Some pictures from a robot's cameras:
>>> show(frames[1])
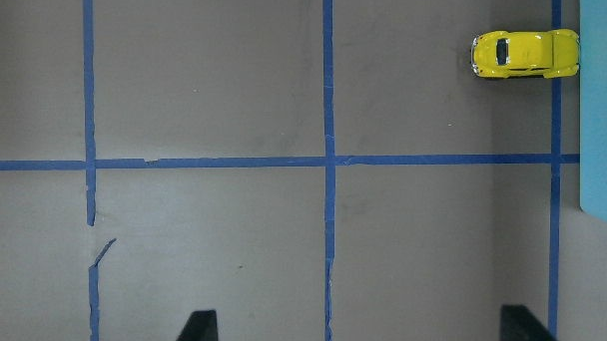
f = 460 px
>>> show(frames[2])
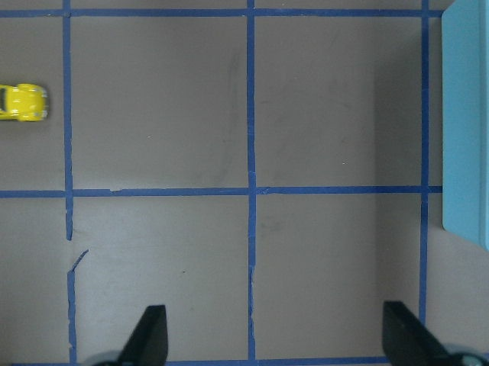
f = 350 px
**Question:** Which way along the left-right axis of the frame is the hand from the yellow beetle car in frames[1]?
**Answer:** left

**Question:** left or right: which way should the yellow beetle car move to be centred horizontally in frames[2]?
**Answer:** right

